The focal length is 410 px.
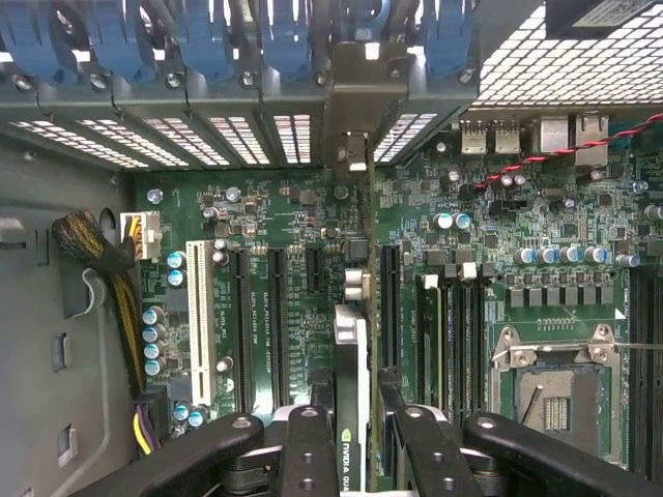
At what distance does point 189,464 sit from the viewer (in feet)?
0.279

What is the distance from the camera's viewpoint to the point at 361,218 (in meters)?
0.220

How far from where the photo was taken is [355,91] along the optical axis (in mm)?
111

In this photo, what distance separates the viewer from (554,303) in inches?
8.75

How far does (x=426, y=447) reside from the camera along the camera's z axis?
88mm

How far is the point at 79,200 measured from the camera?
0.579 feet

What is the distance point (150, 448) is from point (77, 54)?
0.161 m

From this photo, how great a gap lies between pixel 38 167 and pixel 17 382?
78mm

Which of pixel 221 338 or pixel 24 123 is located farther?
pixel 221 338

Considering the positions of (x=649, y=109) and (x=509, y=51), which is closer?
(x=509, y=51)

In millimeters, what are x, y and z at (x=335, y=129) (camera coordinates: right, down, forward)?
(2, -42, 140)

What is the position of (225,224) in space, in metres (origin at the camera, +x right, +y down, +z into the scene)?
(-0.057, -0.016, 0.220)

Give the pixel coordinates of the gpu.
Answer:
(351,362)

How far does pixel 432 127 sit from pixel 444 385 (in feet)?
0.475

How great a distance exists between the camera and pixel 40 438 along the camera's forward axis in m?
0.149

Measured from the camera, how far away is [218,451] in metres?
0.090

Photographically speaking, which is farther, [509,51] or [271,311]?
[271,311]

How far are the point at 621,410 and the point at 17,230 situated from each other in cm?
30.8
